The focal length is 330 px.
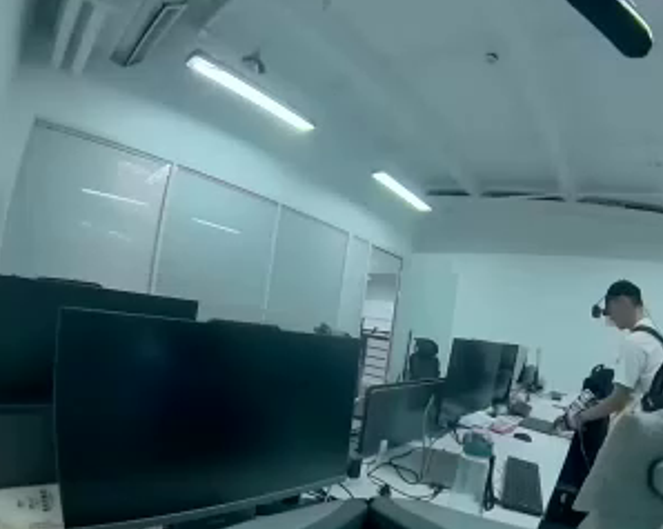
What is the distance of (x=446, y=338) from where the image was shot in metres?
4.792

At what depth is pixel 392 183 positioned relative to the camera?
12.610 ft

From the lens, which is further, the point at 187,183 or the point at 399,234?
the point at 399,234

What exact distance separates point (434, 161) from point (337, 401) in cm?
465.8

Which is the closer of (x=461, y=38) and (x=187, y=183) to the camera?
(x=461, y=38)

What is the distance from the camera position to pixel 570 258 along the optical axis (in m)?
4.111

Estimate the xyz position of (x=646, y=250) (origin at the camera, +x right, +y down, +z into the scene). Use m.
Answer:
(4.222, -0.415, 3.537)

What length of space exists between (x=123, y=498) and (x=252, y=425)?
0.233m

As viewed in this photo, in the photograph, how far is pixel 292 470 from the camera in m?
0.557

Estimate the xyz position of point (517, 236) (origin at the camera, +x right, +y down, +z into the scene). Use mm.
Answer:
(2739, -501, 4648)

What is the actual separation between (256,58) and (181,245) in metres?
1.637

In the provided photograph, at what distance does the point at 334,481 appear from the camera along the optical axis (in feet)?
2.024

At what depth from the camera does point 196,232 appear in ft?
10.051

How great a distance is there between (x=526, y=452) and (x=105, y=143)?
3484mm

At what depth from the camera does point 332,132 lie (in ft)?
14.025

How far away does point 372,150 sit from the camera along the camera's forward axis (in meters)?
4.693

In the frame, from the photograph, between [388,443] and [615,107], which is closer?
[388,443]

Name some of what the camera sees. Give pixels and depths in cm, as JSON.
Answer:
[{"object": "monitor", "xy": [201, 410], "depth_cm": 46.8}]
